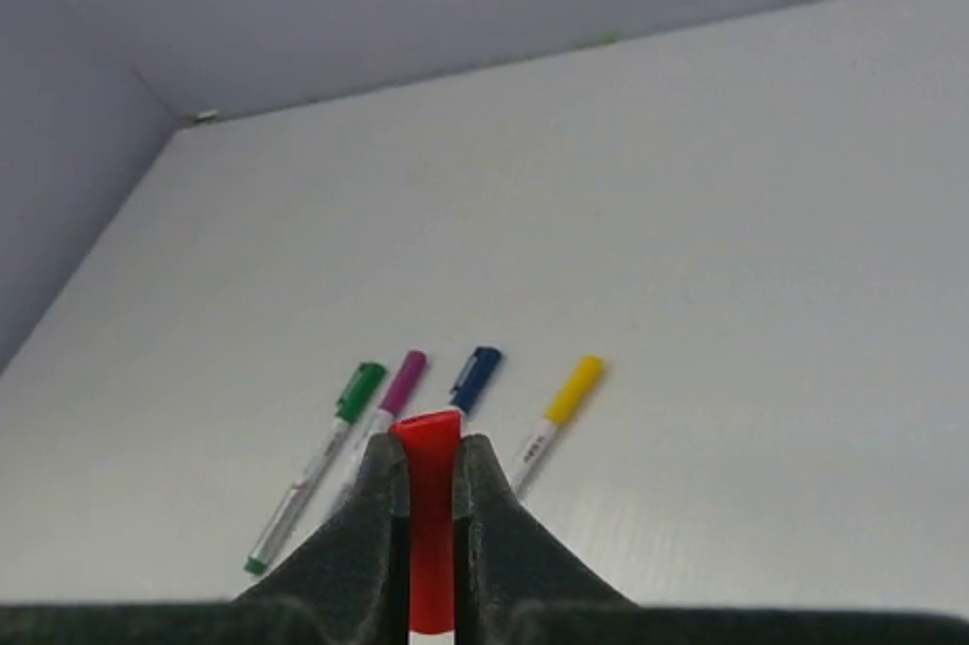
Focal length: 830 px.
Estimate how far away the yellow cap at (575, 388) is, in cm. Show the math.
Actual size ≈ 3.9 cm
Edges: (554, 420), (597, 358)
Size in the image = √((597 − 554)² + (420 − 358)²) = 75 px
Distance = focal length × actual size ÷ size in the image = 830 × 3.9 ÷ 75 = 43.2 cm
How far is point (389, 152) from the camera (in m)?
0.659
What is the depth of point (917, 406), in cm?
33.8
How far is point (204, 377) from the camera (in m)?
0.588
